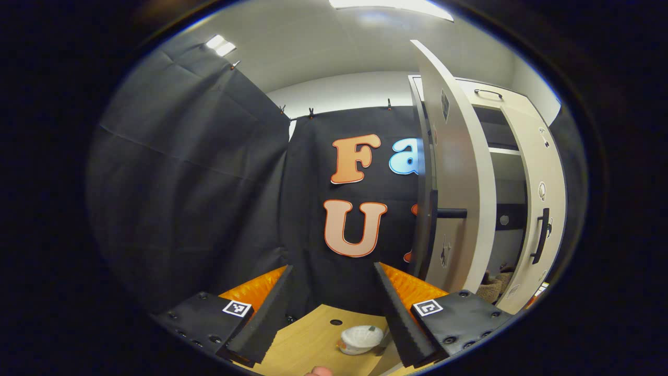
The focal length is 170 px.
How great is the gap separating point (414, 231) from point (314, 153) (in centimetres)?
76.4

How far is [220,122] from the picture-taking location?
1.648 ft

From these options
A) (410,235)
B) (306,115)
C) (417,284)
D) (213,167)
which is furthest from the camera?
(306,115)

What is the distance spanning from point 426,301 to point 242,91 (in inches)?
36.15

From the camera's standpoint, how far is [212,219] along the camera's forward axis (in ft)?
1.66

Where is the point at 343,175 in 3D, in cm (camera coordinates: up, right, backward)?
(8.5, 5.5, -91.8)

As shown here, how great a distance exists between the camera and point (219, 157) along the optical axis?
0.54 metres

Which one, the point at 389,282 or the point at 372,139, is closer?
the point at 389,282

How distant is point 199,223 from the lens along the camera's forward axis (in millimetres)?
445

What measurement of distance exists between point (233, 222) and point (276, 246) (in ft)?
1.06

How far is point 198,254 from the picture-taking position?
1.362 ft

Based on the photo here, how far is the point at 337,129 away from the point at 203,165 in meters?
0.81

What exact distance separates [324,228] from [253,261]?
1.459 ft

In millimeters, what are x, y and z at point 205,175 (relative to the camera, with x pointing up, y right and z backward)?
(56, -463, -478)

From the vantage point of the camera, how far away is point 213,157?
50.3 centimetres

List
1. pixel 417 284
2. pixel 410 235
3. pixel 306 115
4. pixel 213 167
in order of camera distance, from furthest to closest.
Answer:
1. pixel 306 115
2. pixel 410 235
3. pixel 213 167
4. pixel 417 284

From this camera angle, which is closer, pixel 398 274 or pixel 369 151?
pixel 398 274

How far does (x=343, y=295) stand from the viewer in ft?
2.69

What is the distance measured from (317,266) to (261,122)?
0.98 m

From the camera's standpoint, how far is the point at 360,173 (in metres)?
0.88

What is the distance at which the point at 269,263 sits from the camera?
2.584 ft

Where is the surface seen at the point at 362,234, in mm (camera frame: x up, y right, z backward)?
(-269, 153, -823)

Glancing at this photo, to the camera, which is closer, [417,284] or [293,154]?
[417,284]
